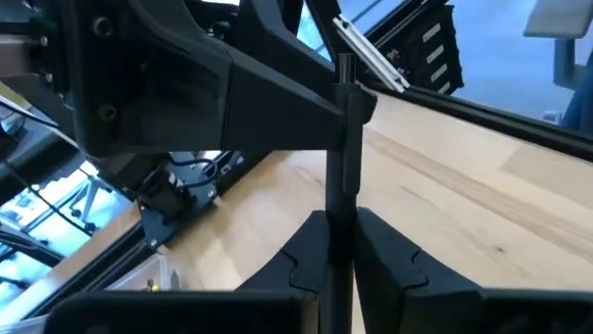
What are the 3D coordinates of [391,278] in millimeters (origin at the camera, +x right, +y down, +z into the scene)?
(19, 22, 65)

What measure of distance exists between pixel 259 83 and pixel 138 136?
0.152 feet

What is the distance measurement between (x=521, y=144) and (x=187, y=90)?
1.184ft

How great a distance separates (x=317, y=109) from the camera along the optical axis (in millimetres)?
105

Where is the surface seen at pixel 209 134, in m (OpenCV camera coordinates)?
(-0.030, -0.011, 0.115)

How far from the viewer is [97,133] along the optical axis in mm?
110

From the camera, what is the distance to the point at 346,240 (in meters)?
0.10

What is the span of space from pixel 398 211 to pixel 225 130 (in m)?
0.29

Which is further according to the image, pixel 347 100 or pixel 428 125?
pixel 428 125

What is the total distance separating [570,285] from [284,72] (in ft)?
0.90

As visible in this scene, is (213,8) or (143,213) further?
(143,213)

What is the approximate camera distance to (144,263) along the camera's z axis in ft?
1.60

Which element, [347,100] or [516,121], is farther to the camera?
[516,121]

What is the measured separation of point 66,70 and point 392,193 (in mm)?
334

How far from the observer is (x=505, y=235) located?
0.957 ft

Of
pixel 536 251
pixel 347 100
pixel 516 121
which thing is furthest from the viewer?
pixel 516 121

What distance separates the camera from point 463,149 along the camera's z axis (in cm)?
37.1

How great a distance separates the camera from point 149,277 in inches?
18.60

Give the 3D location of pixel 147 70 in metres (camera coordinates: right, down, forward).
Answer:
(-0.048, -0.031, 0.107)

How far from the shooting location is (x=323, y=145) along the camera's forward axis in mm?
109

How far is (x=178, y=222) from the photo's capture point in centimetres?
49.2

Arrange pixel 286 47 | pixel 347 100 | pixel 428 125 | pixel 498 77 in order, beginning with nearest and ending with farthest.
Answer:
pixel 347 100
pixel 286 47
pixel 428 125
pixel 498 77

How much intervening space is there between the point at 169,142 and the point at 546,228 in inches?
12.43
